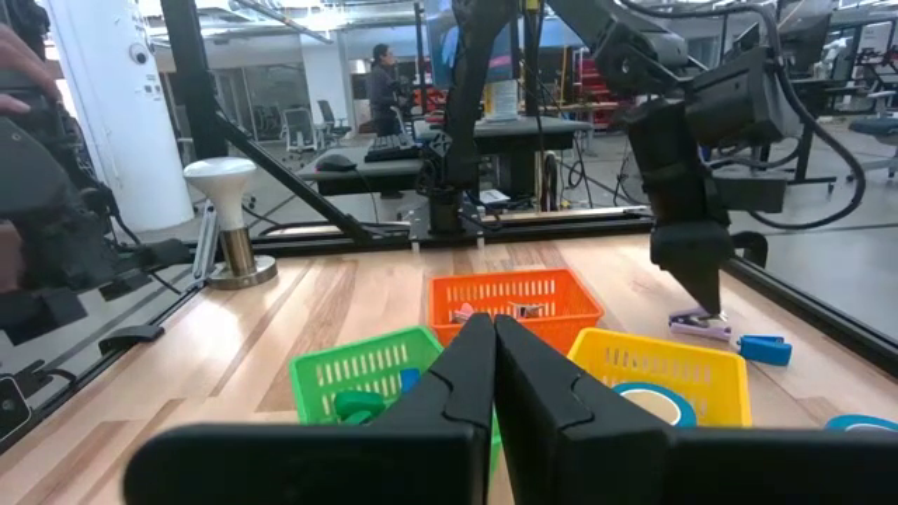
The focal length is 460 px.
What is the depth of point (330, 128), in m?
3.998
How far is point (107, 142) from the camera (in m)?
3.118
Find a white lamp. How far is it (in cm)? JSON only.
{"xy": [219, 176], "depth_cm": 59.7}
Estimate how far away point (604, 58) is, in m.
0.431
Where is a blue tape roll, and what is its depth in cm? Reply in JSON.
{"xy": [681, 411], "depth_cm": 31.1}
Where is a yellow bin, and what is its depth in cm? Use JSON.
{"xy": [703, 372], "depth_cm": 32.8}
